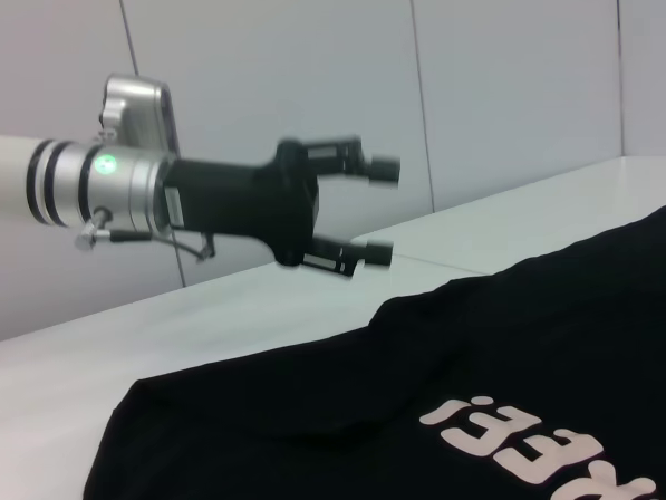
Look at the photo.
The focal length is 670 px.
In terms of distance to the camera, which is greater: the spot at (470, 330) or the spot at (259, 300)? spot at (259, 300)
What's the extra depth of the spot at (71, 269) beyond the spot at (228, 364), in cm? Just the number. 28.0
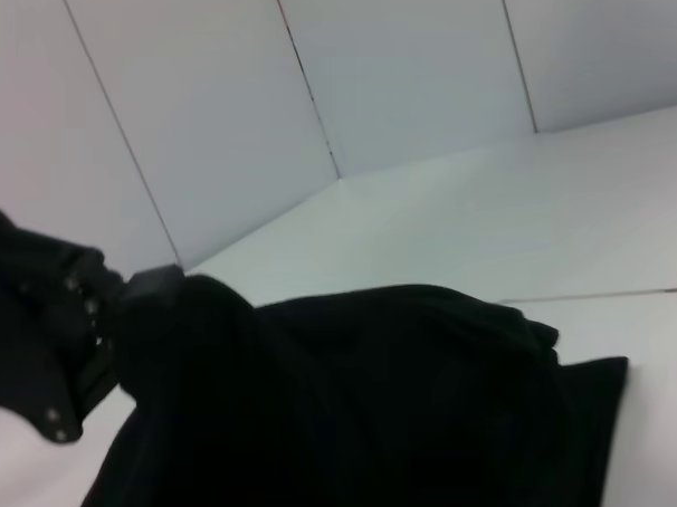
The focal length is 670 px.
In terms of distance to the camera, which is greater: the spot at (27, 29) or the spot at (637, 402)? spot at (27, 29)
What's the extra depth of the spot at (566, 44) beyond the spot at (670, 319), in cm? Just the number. 55.7
